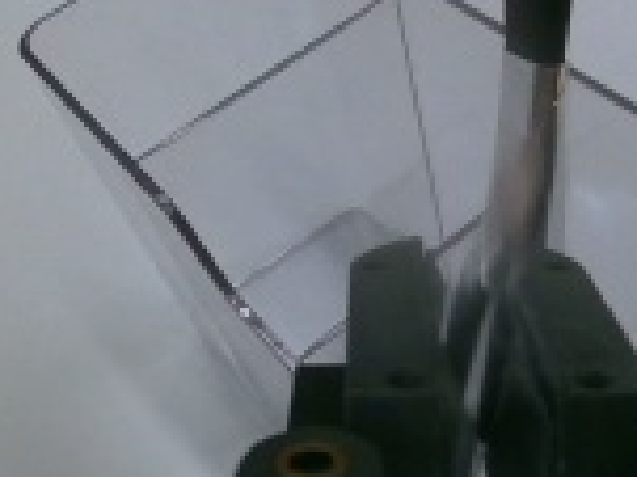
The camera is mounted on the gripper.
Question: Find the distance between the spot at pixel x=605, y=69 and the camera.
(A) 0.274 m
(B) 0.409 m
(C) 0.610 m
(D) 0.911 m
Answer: (A) 0.274 m

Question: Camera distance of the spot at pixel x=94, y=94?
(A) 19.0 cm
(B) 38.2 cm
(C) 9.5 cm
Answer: (A) 19.0 cm

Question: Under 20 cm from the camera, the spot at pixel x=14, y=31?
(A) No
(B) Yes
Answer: (A) No

